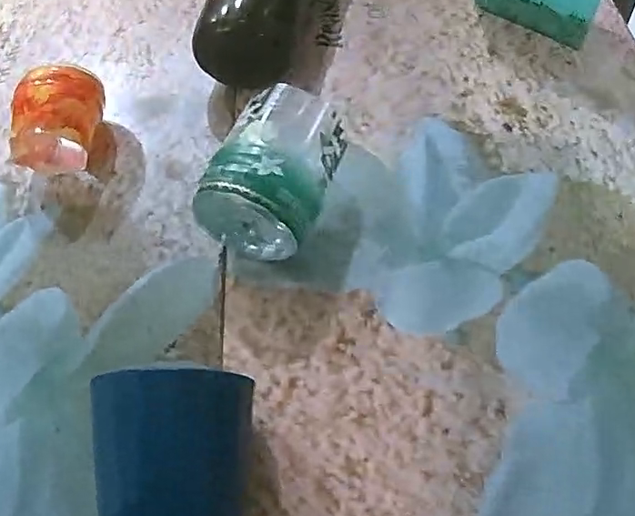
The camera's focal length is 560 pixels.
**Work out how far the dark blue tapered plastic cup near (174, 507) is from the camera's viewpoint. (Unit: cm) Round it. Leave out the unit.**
20

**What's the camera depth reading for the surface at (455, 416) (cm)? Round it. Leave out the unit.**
27

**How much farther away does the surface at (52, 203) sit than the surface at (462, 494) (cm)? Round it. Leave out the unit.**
10

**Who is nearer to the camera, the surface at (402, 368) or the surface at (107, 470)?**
surface at (107, 470)

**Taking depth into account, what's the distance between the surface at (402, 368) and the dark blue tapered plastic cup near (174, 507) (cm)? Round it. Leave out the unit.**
14

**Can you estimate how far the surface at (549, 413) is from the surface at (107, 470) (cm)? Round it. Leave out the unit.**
22

